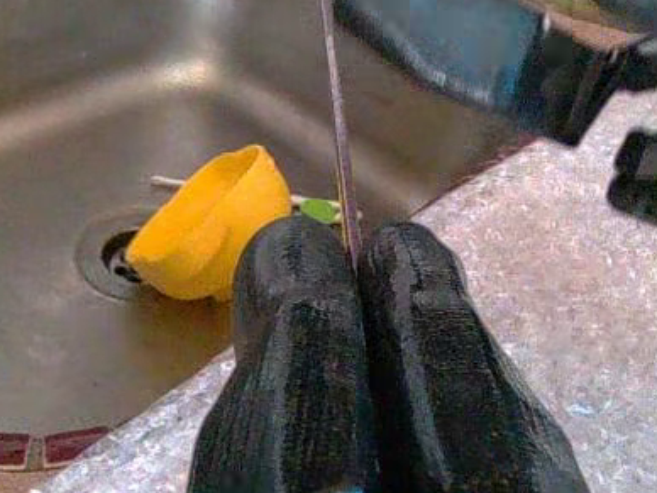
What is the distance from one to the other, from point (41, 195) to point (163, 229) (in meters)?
0.103

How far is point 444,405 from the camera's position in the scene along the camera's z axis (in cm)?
6.3

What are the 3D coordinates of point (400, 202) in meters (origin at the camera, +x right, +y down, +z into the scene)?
(0.054, -0.034, 0.524)

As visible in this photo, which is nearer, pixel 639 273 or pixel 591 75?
pixel 591 75

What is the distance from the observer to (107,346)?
1.271 feet

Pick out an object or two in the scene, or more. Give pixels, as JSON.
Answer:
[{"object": "thin handle", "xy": [336, 109]}]

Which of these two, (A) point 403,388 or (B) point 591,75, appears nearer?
(A) point 403,388

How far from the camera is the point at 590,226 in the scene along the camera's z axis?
27.5cm

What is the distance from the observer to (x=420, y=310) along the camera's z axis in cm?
7.4

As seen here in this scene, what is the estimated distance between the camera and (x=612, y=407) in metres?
0.211

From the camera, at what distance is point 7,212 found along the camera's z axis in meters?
0.430

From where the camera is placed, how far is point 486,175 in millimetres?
281

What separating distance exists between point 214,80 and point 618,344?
424 millimetres

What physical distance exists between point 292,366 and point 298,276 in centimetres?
2.2

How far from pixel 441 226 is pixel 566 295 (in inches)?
1.94

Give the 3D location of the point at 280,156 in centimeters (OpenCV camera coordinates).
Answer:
(-3.9, -7.2, 54.6)

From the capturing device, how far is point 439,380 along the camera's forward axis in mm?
65

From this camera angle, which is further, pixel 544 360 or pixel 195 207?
pixel 195 207
